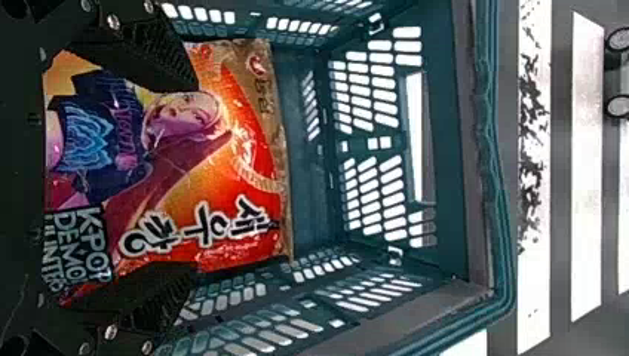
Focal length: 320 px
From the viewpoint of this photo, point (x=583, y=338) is 2.43 m away.
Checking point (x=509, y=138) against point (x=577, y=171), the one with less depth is point (x=509, y=138).
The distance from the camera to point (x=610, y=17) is 2.59 m.
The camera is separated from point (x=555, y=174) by 2.17 m.
